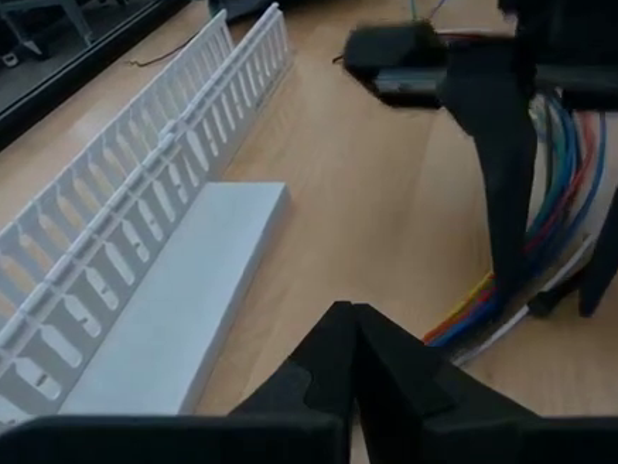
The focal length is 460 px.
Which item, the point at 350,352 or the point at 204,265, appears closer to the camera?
the point at 350,352

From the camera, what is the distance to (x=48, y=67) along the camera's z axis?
3107 millimetres

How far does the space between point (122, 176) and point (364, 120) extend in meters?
0.15

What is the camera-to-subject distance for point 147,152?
293 mm

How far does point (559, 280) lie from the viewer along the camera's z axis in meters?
0.18

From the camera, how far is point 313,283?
0.20 m

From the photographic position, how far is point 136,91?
16.18 inches

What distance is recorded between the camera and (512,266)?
0.17 m

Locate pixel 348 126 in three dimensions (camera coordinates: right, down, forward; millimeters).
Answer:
(25, -67, 292)

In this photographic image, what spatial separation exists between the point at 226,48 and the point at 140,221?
22.2cm

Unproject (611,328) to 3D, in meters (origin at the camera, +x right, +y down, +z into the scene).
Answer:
(0.106, 0.034, 0.157)

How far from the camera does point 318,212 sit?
0.777 feet

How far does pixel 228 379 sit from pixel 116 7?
4153 mm

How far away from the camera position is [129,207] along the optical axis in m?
0.21

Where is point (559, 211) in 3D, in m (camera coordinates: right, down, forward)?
(0.109, -0.009, 0.198)

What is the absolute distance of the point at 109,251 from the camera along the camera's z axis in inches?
7.82

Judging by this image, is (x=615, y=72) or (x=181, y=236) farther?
(x=181, y=236)

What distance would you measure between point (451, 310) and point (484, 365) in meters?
0.03

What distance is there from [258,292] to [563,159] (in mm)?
159

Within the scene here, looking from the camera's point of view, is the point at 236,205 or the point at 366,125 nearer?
the point at 236,205

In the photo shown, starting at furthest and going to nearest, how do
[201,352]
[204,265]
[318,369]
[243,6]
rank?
[243,6] → [204,265] → [201,352] → [318,369]

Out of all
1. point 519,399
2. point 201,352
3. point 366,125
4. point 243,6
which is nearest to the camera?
point 519,399

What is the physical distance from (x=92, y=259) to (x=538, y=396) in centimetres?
17.5
